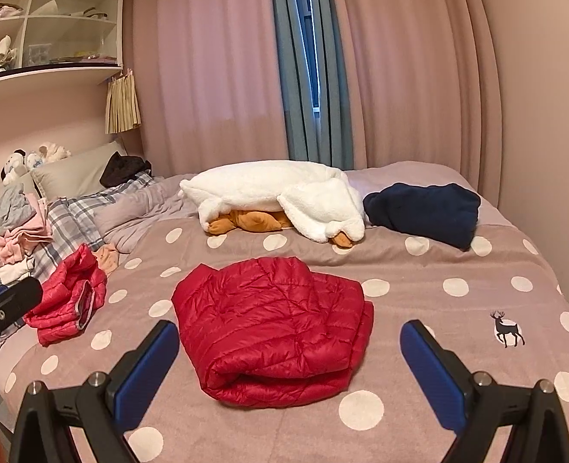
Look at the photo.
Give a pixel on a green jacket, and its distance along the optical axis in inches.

can't see any green jacket

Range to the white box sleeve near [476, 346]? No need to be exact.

not found

